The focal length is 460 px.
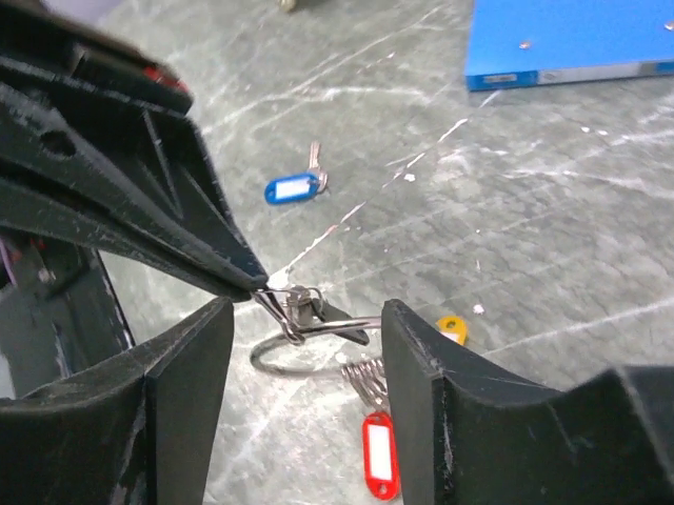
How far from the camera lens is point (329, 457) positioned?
0.934ft

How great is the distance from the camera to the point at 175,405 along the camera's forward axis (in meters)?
0.092

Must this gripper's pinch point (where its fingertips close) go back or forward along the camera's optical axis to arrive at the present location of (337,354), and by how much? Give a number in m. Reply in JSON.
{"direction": "forward", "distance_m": 0.160}

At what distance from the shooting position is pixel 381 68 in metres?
0.395

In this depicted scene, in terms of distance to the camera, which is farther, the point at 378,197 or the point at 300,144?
the point at 300,144

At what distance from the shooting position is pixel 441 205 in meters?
0.325

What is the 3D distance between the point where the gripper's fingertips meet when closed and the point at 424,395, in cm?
6.7

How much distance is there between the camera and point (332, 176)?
368 millimetres

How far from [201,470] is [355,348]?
0.657ft

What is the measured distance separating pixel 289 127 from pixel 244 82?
8.8 centimetres

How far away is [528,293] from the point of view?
11.13 inches

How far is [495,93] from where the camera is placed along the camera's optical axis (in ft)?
1.136

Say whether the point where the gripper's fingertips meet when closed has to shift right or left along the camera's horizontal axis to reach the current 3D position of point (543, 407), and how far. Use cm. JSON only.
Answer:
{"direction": "right", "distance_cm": 2.9}

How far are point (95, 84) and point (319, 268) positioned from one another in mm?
210

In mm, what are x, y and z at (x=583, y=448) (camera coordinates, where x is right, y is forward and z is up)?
(22, 41, -17)

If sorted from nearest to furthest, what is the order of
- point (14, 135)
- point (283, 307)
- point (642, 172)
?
1. point (14, 135)
2. point (283, 307)
3. point (642, 172)

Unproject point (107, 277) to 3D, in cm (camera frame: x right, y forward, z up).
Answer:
(-21.0, 41.2, -2.3)

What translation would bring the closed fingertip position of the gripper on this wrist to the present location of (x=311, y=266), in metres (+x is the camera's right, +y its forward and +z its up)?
(-0.010, 0.193, 0.007)

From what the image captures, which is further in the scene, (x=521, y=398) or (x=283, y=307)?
(x=283, y=307)

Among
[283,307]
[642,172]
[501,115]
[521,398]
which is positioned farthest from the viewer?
[501,115]

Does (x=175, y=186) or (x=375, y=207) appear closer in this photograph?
(x=175, y=186)

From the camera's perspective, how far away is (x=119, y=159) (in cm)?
16.1

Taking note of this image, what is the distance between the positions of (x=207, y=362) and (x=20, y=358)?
1.269 ft

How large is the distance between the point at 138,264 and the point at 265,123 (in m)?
0.172

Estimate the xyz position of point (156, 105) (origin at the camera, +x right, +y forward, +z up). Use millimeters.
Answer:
(-71, 176, 57)

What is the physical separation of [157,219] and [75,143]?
0.032m

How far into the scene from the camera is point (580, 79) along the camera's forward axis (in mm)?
320
